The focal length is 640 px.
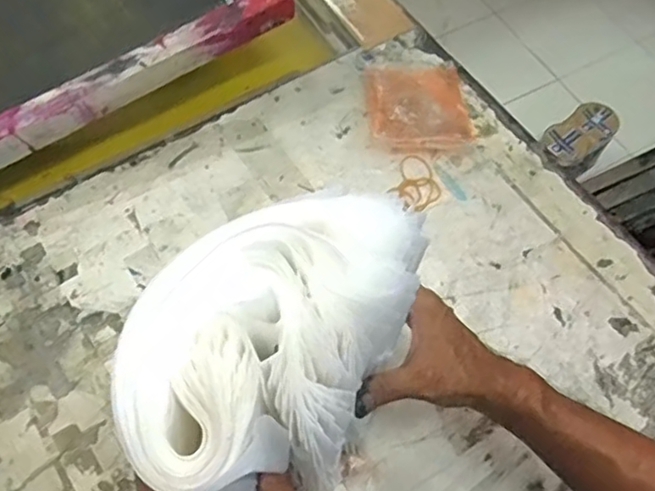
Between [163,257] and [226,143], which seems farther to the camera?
[226,143]

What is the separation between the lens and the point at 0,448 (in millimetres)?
545

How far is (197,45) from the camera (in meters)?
0.663

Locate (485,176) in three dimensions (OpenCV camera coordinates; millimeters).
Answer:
(170, -74, 687)

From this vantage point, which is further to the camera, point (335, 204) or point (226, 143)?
point (226, 143)

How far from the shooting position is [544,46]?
1.774 m

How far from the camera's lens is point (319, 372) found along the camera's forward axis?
1.093 feet

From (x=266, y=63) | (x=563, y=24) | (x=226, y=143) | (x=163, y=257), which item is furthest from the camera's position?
(x=563, y=24)

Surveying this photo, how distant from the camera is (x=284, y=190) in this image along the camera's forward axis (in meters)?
0.673

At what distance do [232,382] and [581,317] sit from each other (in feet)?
1.342

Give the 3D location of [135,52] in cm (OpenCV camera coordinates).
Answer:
(-19.9, -20.0, 65.9)

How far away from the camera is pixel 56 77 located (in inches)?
27.52

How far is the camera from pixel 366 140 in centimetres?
70.5

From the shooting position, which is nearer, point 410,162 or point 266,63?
point 410,162

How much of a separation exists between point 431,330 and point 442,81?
37.1cm

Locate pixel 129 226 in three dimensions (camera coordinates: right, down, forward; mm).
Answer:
(-202, -19, 648)

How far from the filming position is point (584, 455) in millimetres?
431

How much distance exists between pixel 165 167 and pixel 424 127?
28.3 cm

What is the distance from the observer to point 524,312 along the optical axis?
61.4 cm

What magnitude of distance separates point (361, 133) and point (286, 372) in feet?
1.401

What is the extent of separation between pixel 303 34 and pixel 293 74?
0.091 metres

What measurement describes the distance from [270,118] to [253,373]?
43.8cm

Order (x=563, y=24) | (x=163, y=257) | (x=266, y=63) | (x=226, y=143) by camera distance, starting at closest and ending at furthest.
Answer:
(x=163, y=257)
(x=226, y=143)
(x=266, y=63)
(x=563, y=24)
